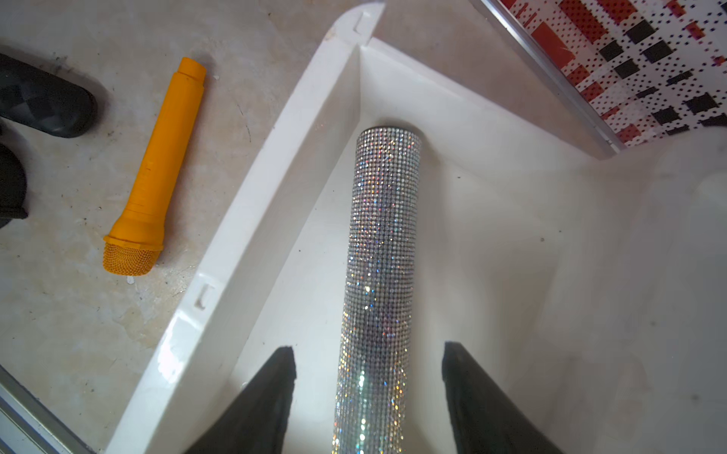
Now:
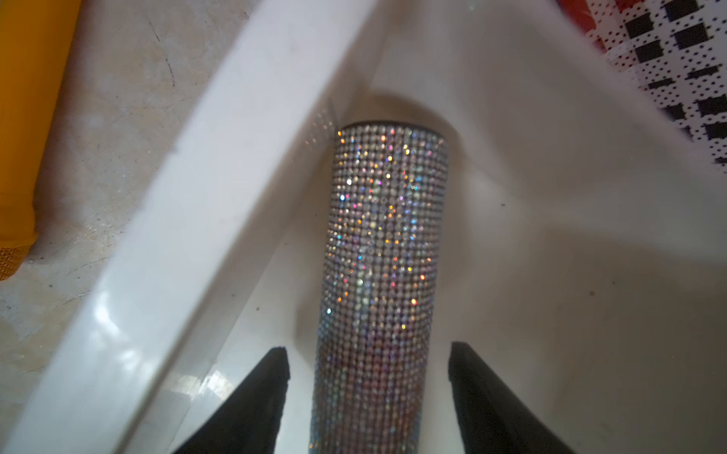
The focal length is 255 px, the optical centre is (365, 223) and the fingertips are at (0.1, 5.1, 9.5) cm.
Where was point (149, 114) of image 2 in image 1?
[234, 161]
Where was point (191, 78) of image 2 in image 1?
[261, 135]
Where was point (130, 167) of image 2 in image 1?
[220, 197]
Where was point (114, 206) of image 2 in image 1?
[209, 225]
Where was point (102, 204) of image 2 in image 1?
[202, 224]
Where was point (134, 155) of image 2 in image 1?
[223, 189]
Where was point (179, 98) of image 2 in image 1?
[253, 149]
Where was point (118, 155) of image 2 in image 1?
[214, 190]
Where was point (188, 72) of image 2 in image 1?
[259, 131]
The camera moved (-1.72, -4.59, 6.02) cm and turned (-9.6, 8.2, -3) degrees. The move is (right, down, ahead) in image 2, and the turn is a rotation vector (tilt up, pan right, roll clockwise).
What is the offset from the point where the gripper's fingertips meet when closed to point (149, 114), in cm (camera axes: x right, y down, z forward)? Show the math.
Match in image 1: (234, 161)
Lens distortion: small
With the camera's turn undone = (234, 161) rotated by (9.6, -8.2, 3) degrees = (179, 96)
Disparity in x = 179 − 149 = 30 px
Pixels from centre = 179 − 365 = -186 px
Depth = (focal length × move right − pixels from centre × move ahead) ÷ disparity = (255 × (-1.72) − (-186) × 6.02) ÷ 30 = (-438.6 − (-1119.72)) ÷ 30 = 681.12 ÷ 30 = 22.7 cm
Right of the camera ≈ -19.3 cm
Down from the camera ≈ -9.1 cm
From the fingertips = (right, down, depth) − fingertips = (-19.3, -9.1, 22.7) − (0.1, 5.1, 9.5) = (-19.4, -14.2, 13.2) cm
Between the fingers? no
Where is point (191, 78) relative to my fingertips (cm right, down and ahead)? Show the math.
Match in image 1: (261, 135)
Lens distortion: small, but non-square pixels can throw off triangulation
Estimated depth ≈ 22.5 cm
Right of the camera ≈ -15.4 cm
Down from the camera ≈ -12.0 cm
From the fingertips = (right, down, depth) − fingertips = (-15.4, -12.0, 22.5) − (0.1, 5.1, 9.5) = (-15.5, -17.1, 13.0) cm
Between the fingers? no
